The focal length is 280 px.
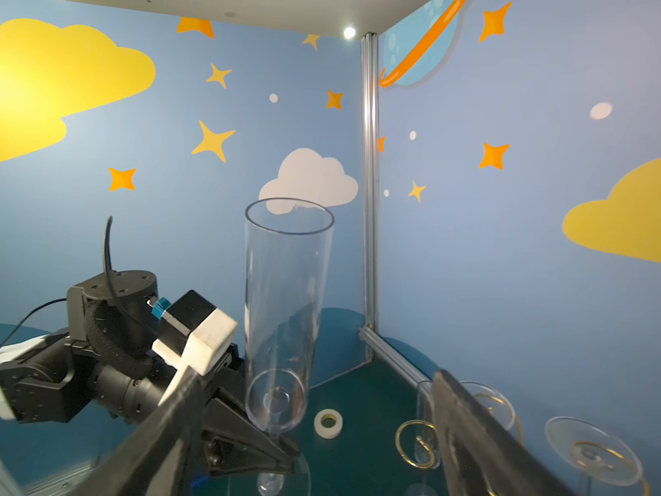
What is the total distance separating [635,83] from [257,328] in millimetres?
539

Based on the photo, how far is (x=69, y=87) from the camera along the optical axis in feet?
1.63

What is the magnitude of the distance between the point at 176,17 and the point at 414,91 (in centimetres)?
56.3

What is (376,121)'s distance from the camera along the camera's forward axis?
2.651ft

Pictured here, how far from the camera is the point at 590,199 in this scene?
0.44 meters

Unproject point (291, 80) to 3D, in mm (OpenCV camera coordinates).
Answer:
(-105, -410, 700)

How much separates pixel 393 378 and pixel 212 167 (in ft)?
2.59

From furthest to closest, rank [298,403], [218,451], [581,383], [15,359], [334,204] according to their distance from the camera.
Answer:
1. [334,204]
2. [581,383]
3. [15,359]
4. [218,451]
5. [298,403]

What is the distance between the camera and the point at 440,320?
0.74 m

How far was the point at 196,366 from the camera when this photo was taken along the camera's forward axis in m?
0.20

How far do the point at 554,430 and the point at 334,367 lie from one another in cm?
69.7

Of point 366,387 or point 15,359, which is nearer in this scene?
point 15,359

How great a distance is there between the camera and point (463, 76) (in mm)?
562

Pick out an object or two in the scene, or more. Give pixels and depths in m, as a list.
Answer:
- table (358,463): 0.671 m

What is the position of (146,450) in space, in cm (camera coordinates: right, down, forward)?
(-4.2, 4.3, 6.3)

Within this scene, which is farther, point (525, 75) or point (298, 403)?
point (525, 75)

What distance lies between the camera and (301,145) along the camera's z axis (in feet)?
2.46

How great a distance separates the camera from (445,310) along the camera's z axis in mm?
726
